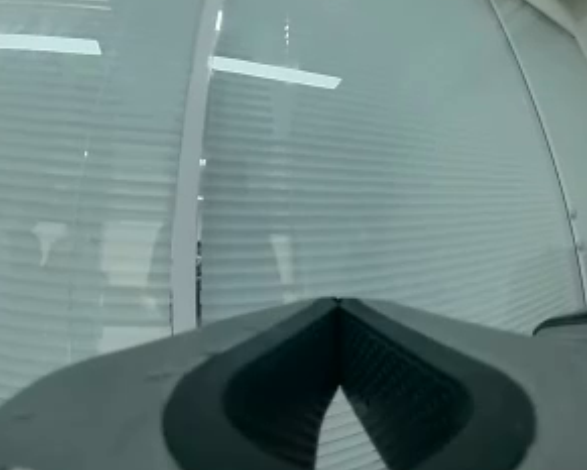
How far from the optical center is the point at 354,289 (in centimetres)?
52.2

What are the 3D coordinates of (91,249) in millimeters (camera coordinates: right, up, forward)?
(-283, -32, 407)

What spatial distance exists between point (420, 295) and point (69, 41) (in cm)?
78.3

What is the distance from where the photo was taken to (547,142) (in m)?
0.78

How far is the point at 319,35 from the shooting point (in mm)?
557

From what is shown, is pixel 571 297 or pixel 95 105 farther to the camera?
pixel 571 297

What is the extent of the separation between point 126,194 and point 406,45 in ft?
2.33

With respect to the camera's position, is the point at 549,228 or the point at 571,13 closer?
the point at 549,228

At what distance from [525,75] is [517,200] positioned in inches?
21.76

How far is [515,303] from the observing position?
63.2cm

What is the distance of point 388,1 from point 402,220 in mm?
619

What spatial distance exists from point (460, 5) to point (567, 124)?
25.67 inches

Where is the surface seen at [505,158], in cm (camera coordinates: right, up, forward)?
(57.1, 18.0, 68.7)

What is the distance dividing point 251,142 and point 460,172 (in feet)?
1.57

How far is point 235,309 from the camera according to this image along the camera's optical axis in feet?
1.52

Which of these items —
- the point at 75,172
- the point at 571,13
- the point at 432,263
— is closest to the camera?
the point at 75,172

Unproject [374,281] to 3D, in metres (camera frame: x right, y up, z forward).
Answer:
(0.139, -0.084, 0.534)

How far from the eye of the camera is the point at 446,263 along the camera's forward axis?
1.916 feet

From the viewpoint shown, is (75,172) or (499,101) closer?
(75,172)

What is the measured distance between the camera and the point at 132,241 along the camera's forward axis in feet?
1.40

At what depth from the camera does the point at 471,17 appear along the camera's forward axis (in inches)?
30.04

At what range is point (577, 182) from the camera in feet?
2.67

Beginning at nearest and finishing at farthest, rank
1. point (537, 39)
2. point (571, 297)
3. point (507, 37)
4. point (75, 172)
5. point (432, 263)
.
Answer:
point (75, 172) → point (432, 263) → point (571, 297) → point (507, 37) → point (537, 39)
